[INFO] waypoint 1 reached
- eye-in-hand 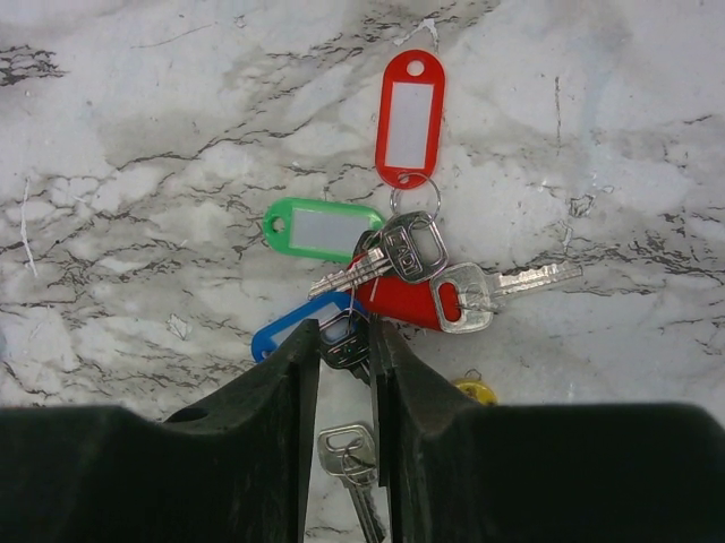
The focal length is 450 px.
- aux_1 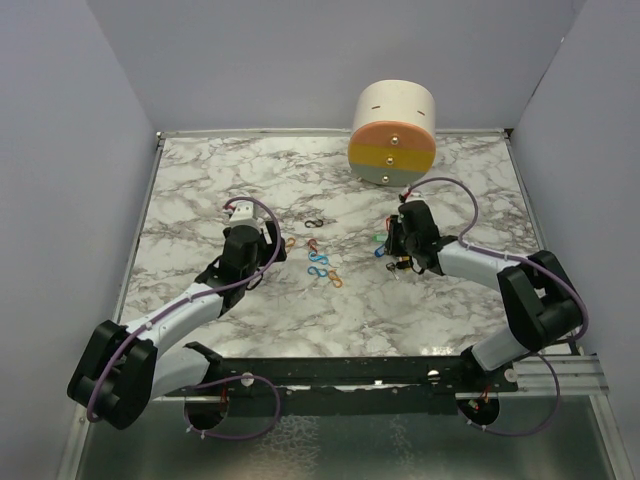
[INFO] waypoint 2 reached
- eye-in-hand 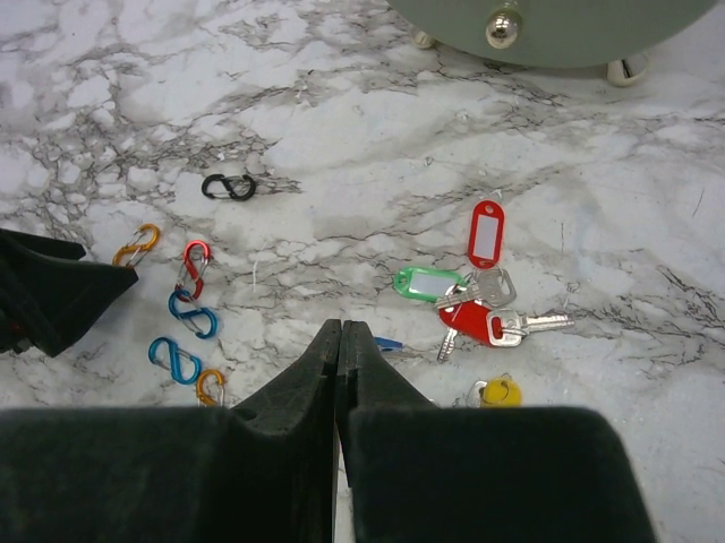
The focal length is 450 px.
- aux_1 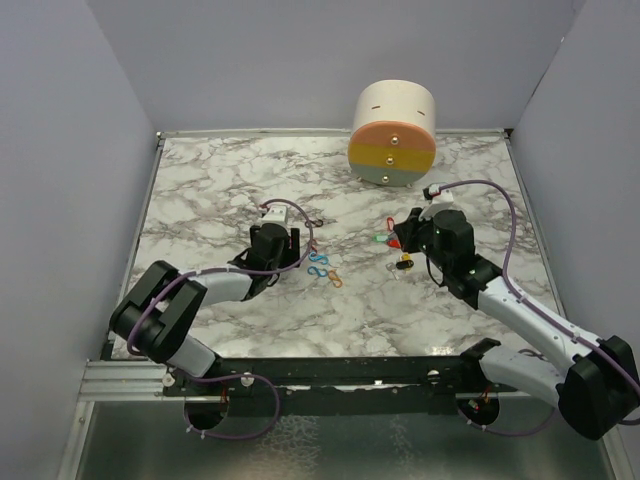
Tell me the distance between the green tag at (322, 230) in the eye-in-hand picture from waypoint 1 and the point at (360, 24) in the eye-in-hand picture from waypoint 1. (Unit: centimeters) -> 7.6cm
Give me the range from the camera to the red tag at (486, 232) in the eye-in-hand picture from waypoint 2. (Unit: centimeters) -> 30.3cm
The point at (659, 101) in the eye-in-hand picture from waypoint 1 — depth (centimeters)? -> 14.7cm
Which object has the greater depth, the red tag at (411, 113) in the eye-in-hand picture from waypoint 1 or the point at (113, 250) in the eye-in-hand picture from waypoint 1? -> the point at (113, 250) in the eye-in-hand picture from waypoint 1
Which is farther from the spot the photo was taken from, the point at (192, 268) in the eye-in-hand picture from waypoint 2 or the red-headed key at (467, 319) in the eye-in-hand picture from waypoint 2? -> the point at (192, 268) in the eye-in-hand picture from waypoint 2
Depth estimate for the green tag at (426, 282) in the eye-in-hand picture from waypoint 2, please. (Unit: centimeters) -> 30.7cm
